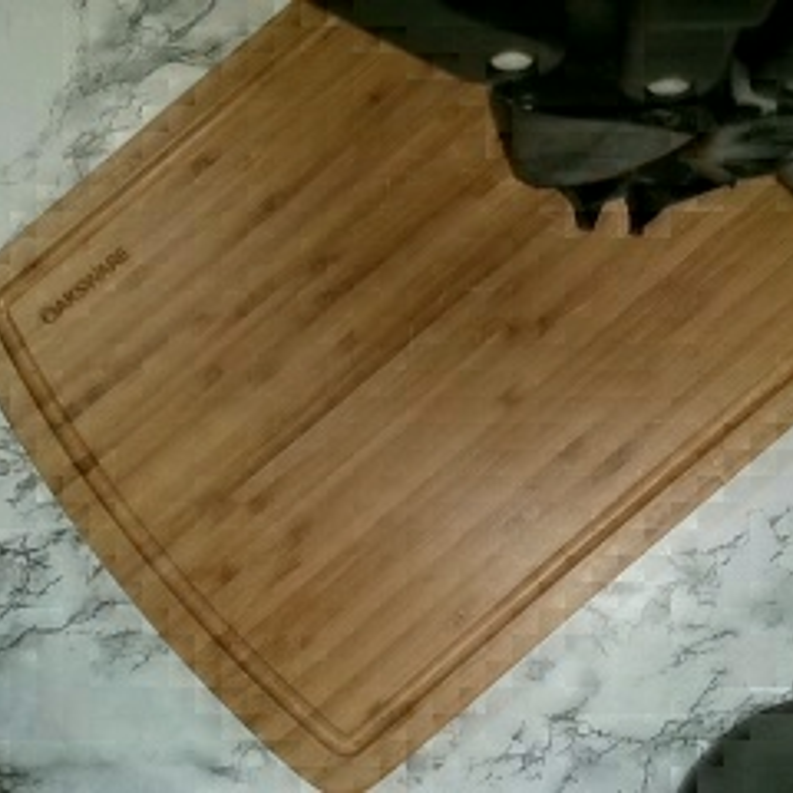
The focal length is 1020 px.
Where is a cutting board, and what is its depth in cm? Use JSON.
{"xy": [378, 398], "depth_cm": 45.0}
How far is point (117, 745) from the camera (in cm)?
45.5
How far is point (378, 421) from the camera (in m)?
0.449
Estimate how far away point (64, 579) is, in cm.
46.6
